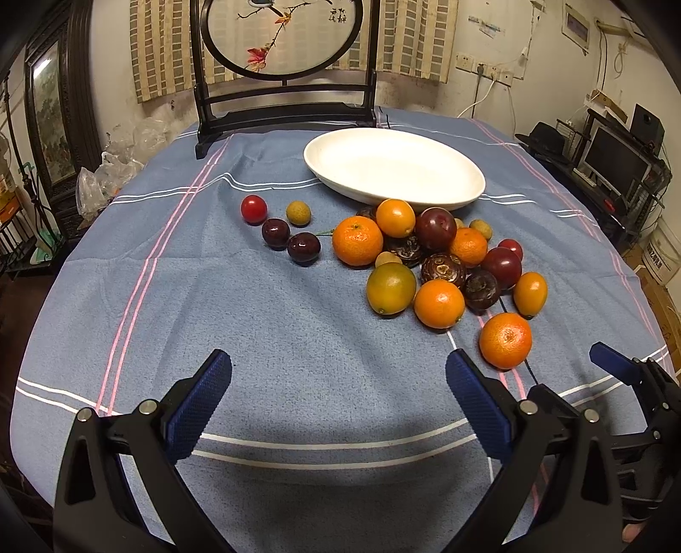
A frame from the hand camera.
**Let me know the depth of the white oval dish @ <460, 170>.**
It's roughly 34.8 cm from the lens.

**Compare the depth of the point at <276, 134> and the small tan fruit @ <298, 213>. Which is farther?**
I'd go with the point at <276, 134>.

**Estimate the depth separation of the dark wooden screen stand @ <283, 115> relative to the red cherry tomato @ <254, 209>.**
18.4 cm behind.

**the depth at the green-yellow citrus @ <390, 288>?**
I'd say 18.5 cm.

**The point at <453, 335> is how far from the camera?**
That's 18.8 cm.

